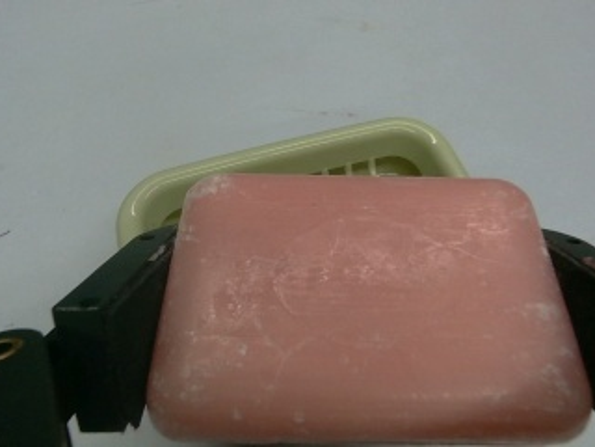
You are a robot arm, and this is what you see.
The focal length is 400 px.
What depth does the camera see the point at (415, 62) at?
21.7 centimeters
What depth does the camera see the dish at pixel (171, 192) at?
14.2 centimeters
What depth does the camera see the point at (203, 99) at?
20.2 centimeters
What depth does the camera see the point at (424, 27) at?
23.2 centimeters
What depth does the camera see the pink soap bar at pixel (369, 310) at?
6.7 centimeters
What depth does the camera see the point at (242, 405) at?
6.1 centimeters
